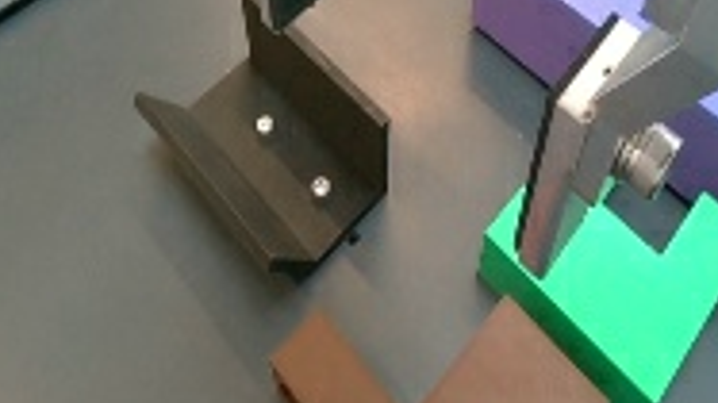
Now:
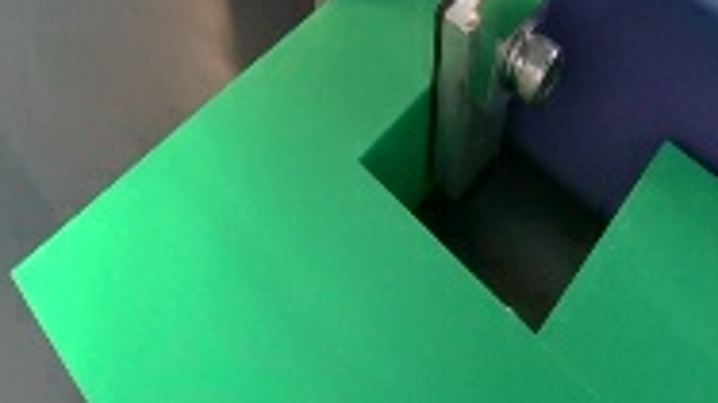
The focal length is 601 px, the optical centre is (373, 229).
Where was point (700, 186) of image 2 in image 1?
[717, 191]
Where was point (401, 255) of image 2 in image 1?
[610, 214]
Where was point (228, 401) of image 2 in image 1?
[563, 259]
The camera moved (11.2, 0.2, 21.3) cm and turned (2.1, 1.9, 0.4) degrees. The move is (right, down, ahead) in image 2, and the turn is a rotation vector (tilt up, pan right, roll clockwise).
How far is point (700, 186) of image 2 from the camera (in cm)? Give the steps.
Same point in image 1: (717, 191)
Lens distortion: small, but non-square pixels can throw off triangulation
Depth by eye ~ 11.9 cm
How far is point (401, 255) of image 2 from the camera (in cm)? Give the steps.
Same point in image 1: (610, 214)
Lens distortion: small
Without the rotation = (610, 214) rotated by (-2.1, -1.9, -0.4) degrees = (587, 235)
Parallax in x = 587 - 401 = 186 px
Pixels from centre = 587 - 373 = 214 px
Depth = (focal length * move right - pixels from centre * move ahead) / parallax = (601 * 11.2 - 214 * 21.3) / 186 = (6731.2 - 4558.2) / 186 = 2173 / 186 = 11.7 cm
